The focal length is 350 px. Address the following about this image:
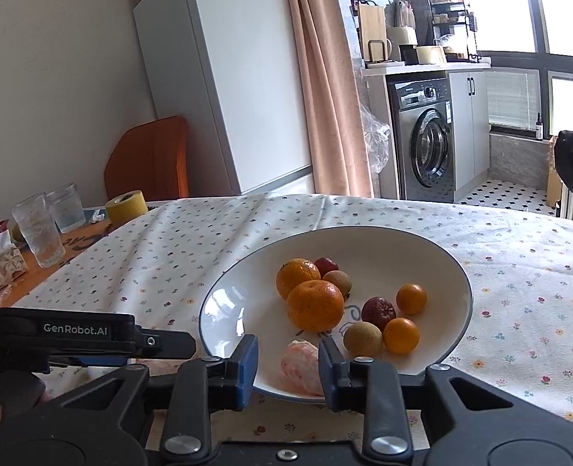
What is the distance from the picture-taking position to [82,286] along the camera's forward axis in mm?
430

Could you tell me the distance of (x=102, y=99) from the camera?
1.261 metres

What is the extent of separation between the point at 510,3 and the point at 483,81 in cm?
71.7

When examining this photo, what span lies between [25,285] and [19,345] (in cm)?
47.9

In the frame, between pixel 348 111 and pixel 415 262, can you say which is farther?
pixel 348 111

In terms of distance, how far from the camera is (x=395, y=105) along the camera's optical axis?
5.082 feet

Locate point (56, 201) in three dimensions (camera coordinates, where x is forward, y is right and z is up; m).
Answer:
(0.679, -0.525, 0.082)

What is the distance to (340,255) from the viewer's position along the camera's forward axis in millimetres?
337

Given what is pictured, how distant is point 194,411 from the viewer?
65 mm

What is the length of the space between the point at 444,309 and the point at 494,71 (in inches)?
108.62

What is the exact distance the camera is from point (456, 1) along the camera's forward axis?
204.8 cm

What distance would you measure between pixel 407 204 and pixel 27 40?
151.8 centimetres

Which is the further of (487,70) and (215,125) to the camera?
(487,70)

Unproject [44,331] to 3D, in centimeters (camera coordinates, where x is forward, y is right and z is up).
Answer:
(14.2, -12.3, -4.7)

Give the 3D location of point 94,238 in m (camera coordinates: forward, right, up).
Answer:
(0.620, -0.376, -0.006)

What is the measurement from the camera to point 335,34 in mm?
1163

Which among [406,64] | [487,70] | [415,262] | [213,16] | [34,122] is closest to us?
[415,262]

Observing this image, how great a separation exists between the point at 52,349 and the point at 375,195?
4.812 ft

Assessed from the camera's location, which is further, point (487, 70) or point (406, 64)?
point (487, 70)

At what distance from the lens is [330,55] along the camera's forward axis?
118.5 cm

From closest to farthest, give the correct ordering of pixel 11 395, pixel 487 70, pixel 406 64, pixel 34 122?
pixel 11 395 → pixel 34 122 → pixel 406 64 → pixel 487 70

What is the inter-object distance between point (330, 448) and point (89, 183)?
1531mm

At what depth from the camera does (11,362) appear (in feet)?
0.487
